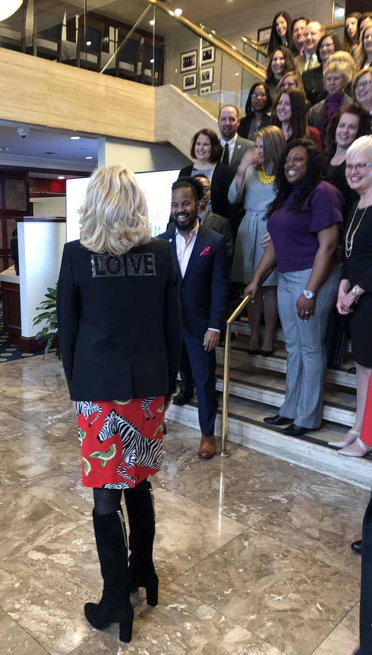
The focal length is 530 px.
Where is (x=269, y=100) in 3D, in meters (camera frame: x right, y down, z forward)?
(0.68, -1.86, 4.29)

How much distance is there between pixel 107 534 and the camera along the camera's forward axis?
1697 millimetres

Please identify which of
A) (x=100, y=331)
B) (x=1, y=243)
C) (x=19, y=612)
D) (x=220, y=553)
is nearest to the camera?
(x=100, y=331)

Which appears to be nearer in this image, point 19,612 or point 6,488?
point 19,612

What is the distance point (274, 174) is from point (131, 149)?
137 inches

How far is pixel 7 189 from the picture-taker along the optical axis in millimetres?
10617

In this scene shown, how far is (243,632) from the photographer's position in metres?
1.86

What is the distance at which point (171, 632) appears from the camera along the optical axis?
1.87 meters

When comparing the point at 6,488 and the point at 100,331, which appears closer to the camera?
the point at 100,331

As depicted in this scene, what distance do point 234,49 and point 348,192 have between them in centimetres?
404

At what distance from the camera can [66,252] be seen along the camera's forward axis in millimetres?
1614

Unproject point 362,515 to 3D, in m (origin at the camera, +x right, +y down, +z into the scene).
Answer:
(0.89, 0.95, 2.65)

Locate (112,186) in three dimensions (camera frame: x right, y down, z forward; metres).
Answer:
(-0.21, -0.41, 1.54)

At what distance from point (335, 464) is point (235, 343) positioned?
4.91 ft

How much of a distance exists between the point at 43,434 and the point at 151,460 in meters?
2.07

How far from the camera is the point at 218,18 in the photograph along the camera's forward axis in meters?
10.3

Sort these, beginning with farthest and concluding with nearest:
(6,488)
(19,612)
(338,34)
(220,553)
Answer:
(338,34)
(6,488)
(220,553)
(19,612)

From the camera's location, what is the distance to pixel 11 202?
35.3ft

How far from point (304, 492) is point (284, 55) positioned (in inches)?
139

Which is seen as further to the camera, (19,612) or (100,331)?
(19,612)

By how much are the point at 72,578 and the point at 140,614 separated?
0.35 metres

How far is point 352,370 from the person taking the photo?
347 centimetres

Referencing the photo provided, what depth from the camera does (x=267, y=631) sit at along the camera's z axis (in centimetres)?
187
